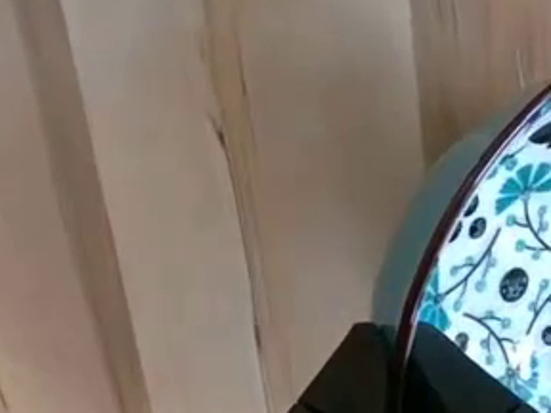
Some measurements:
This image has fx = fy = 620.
**How do the surface at [4, 389] and the surface at [509, 272] compare, which is closer to the camera?
A: the surface at [509, 272] B: the surface at [4, 389]**
A

**Of the two, the surface at [92, 379] and the surface at [335, 79], which is closest to the camera?
A: the surface at [335, 79] B: the surface at [92, 379]**
A

**Guess how far the surface at [354, 23] is from the lens.
A: 163 mm B: 295 mm**
A

**Now find how far the surface at [4, 389] is from the surface at [335, 79].
A: 138 mm B: 90 mm**
A

**Estimate the camera's range to the surface at [41, 280].
A: 370 mm B: 188 mm C: 728 mm D: 96 mm**
B

**What depth does the camera see the surface at [395, 96] at?
A: 413 mm B: 262 mm C: 105 mm D: 166 mm**
D

**Let me check the distance from the surface at [509, 272] to the surface at [41, 280].
A: 34 mm B: 53 mm C: 132 mm D: 84 mm**
C

